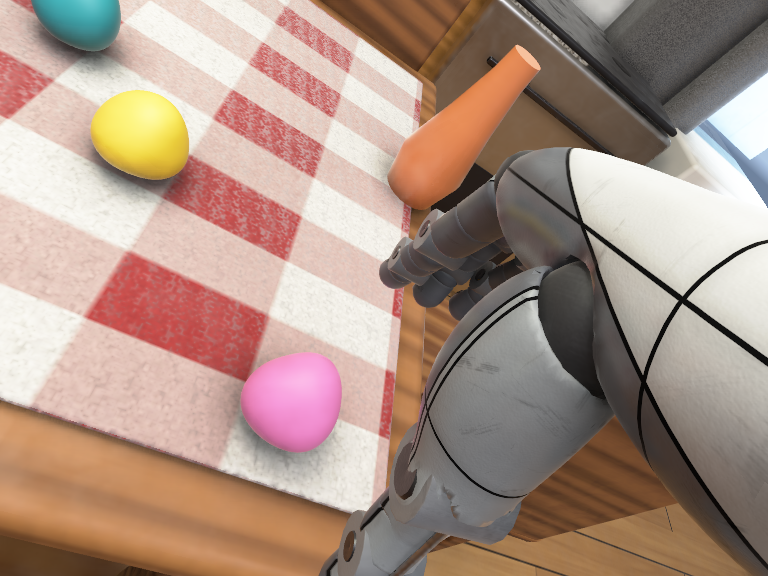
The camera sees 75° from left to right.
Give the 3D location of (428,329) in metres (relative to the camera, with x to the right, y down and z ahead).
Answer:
(0.084, 0.079, 0.948)

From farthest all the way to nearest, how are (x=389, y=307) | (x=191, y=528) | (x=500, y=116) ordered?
(x=500, y=116) > (x=389, y=307) > (x=191, y=528)

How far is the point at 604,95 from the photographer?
128.9 cm

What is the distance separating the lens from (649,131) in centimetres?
134.9

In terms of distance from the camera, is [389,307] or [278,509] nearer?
[278,509]

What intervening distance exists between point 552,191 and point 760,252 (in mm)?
45

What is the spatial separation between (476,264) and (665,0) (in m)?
1.611

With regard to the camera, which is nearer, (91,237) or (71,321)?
(71,321)

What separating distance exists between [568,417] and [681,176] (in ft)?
5.343

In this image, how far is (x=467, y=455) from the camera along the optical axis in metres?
0.094

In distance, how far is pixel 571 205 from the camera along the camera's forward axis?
0.309 ft

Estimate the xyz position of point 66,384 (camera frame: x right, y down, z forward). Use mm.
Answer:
(-194, 59, 306)

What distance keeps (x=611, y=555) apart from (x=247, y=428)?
5.552 ft

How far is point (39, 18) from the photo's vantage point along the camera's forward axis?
42.1cm

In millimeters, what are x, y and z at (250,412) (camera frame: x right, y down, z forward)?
(-87, 82, 328)

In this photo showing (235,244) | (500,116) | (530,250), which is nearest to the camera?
(530,250)

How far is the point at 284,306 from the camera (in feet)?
1.426

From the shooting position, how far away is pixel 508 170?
0.419 feet

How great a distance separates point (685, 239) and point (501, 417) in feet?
0.133

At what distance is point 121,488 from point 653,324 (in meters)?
0.327

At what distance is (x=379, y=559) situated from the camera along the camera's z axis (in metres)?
0.123

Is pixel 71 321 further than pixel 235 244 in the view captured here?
No

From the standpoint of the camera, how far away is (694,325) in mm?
60
